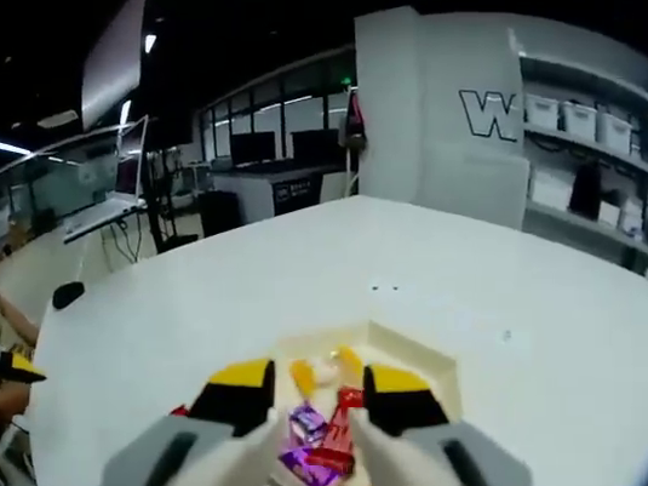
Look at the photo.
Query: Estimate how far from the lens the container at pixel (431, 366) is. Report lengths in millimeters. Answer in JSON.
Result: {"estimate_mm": 227}
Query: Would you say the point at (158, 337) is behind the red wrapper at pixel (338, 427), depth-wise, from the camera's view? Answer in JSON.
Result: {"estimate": true}
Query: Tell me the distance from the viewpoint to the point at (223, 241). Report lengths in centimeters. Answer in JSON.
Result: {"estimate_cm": 63}
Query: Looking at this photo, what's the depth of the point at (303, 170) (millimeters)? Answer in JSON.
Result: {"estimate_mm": 2253}
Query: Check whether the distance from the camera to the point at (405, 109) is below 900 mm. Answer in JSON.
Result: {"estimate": false}
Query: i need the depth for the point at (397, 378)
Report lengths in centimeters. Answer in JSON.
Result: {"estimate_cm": 10}
